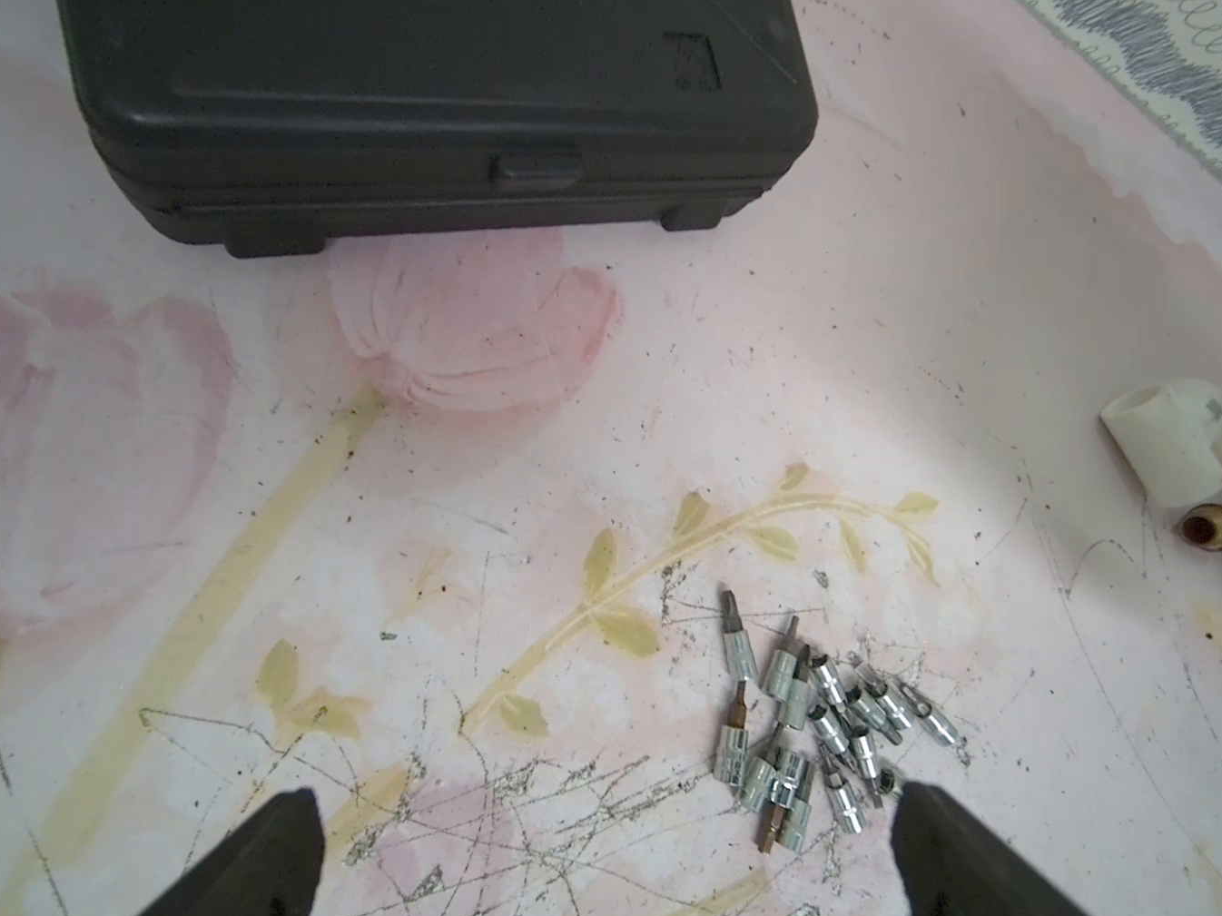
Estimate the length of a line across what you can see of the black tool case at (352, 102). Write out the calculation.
Actual size ≈ 22.1 cm
Endpoints: (80, 102), (814, 102)
Size in the image = 814 - 80 = 734 px
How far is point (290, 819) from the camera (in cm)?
8.9
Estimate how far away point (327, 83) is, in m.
0.160
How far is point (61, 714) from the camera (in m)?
0.172
